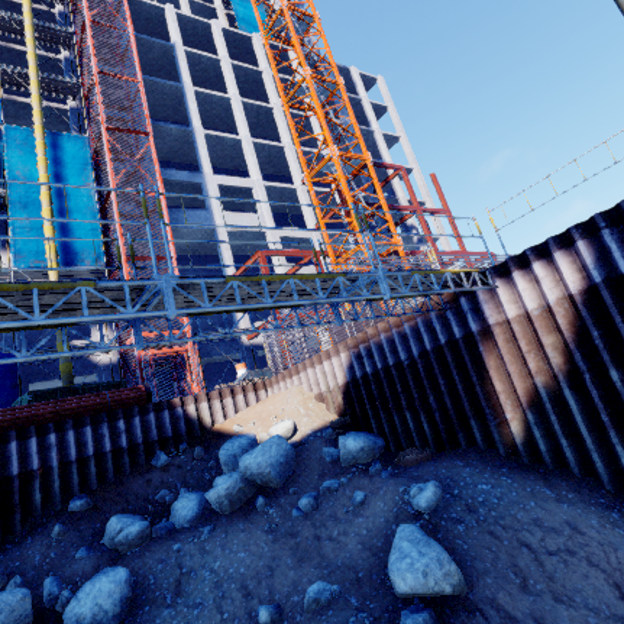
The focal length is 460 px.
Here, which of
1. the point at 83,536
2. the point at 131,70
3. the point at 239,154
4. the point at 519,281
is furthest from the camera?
the point at 239,154

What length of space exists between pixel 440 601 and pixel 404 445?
217 inches

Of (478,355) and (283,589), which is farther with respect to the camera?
(478,355)

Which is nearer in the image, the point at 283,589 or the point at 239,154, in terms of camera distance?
the point at 283,589

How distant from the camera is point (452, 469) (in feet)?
36.1

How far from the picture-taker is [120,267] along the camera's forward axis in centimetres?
732

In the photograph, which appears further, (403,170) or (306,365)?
(403,170)

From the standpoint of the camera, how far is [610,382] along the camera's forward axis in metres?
9.11

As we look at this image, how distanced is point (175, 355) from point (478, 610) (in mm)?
20148

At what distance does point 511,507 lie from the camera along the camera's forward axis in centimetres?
947

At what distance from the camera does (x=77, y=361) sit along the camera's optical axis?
2305cm

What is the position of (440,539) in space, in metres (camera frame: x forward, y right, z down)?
(9.09, 2.40, 4.17)

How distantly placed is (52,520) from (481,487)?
38.2ft

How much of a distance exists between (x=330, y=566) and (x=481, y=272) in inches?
281

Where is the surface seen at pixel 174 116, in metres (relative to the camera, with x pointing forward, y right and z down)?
(35.86, -11.05, -15.83)

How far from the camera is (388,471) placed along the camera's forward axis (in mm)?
11740

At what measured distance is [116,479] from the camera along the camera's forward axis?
15134 mm

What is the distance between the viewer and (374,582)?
887cm

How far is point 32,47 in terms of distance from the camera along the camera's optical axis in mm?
24536

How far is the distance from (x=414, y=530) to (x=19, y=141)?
25500 mm

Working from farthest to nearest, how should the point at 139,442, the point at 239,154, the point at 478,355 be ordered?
the point at 239,154, the point at 139,442, the point at 478,355

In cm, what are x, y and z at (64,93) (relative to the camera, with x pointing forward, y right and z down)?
(2670, -1486, -1322)

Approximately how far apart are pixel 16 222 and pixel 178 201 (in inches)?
513
